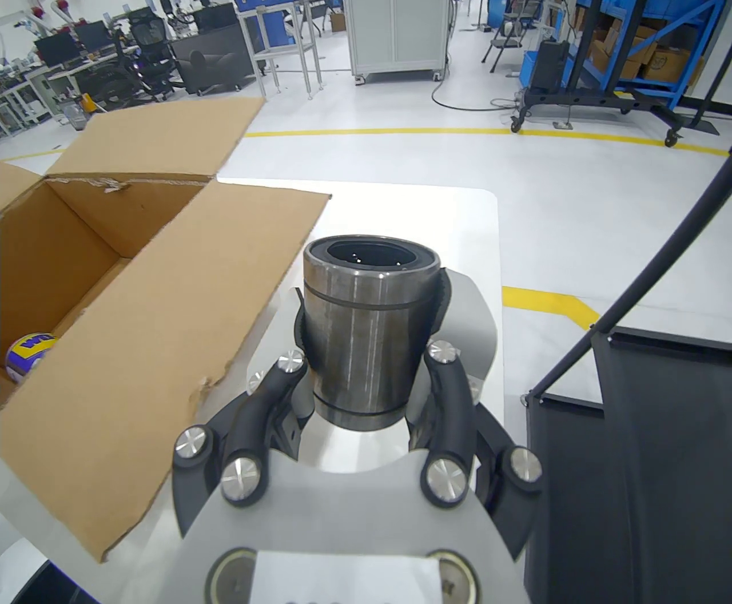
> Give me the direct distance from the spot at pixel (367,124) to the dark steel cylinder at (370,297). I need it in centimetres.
256.7cm
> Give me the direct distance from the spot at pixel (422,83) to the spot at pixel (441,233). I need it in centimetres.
317.0cm
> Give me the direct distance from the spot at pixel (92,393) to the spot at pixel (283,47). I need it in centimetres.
392.6cm
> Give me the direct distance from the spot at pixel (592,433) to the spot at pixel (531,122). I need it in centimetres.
212.9cm
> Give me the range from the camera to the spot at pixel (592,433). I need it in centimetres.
66.8cm
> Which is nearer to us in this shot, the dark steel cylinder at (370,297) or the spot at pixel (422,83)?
The dark steel cylinder at (370,297)
